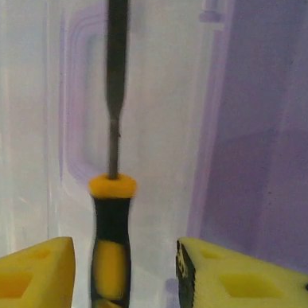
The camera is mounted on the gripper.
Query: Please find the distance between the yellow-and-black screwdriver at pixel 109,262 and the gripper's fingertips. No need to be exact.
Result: 1 in.
